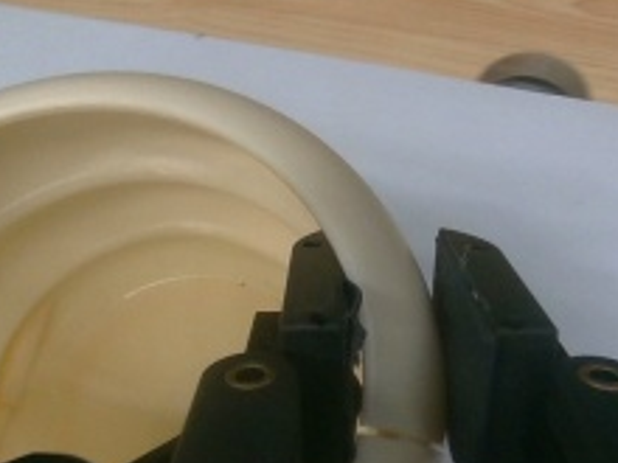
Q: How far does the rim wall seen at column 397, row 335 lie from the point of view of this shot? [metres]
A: about 0.085 m
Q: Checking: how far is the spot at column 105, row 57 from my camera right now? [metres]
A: about 0.288 m
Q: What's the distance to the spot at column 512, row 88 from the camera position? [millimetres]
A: about 249 mm
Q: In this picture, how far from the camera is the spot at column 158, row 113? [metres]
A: about 0.106 m
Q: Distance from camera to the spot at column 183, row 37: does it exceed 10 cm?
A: yes
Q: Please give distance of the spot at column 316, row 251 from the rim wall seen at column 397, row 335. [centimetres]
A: about 1.9 cm
